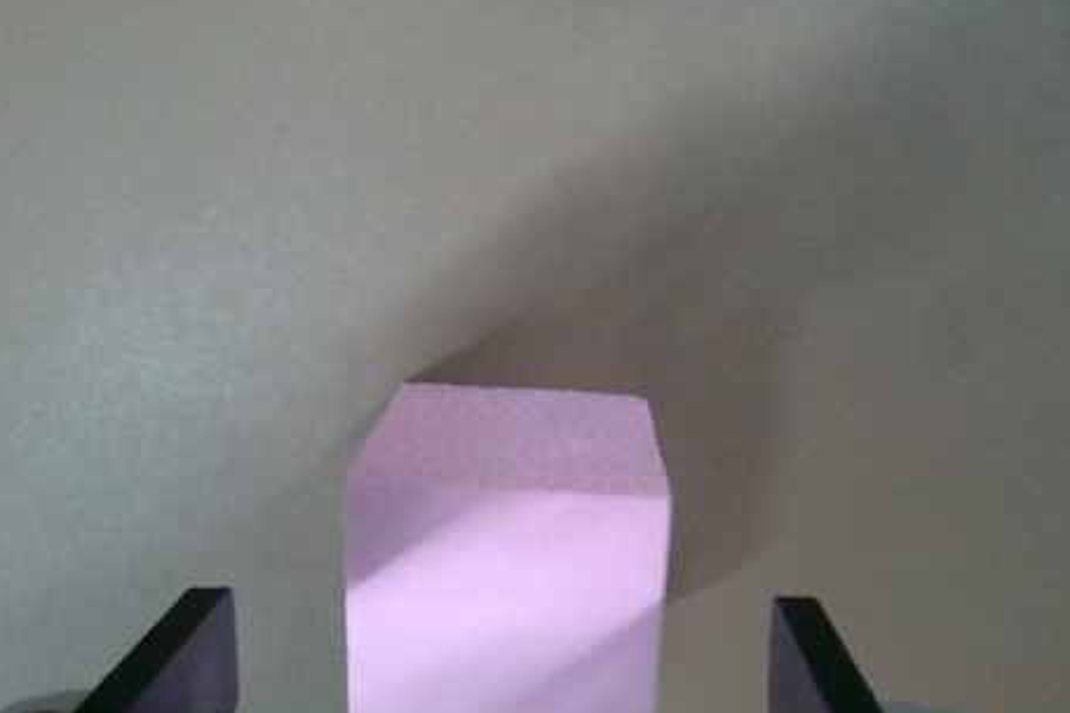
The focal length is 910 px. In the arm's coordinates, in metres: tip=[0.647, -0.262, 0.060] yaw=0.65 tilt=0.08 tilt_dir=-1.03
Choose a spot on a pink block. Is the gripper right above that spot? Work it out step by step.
Pink block: pixel (503, 618)
Where the gripper would land: (504, 638)
Error right in the image ~ -0.001 m
Error up in the image ~ 0.004 m
Image right, in the arm's axes = (cos(yaw), sin(yaw)) = (cos(0.65), sin(0.65)) = (0.796, 0.605)
Image up, in the arm's axes = (-sin(yaw), cos(yaw)) = (-0.605, 0.796)
Move = error right * image right + error up * image up = -0.001 * (0.796, 0.605) + 0.004 * (-0.605, 0.796) = (-0.003, 0.003) m
Target = tip + move = (0.647, -0.262) + (-0.003, 0.003) = (0.644, -0.259) m
Length of the move = sqrt((-0.003)**2 + 0.003**2) = 0.004 m
Lined up (within 0.02 m)? 0.004 < 0.02, so yes
